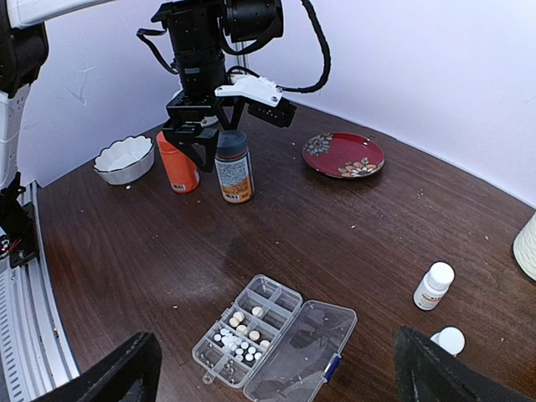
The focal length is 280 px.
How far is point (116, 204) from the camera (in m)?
0.475
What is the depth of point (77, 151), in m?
0.629
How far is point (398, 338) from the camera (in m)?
0.095
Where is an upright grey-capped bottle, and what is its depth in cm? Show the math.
Pixel: (234, 170)
Opposite edges: (228, 130), (238, 203)
Span in pixels = sqrt((238 - 228)^2 + (203 - 130)^2) = 74 px
True span ≈ 11.5 cm
Depth = focal length * true span / span in pixels = 280 * 11.5 / 74 = 43.5 cm
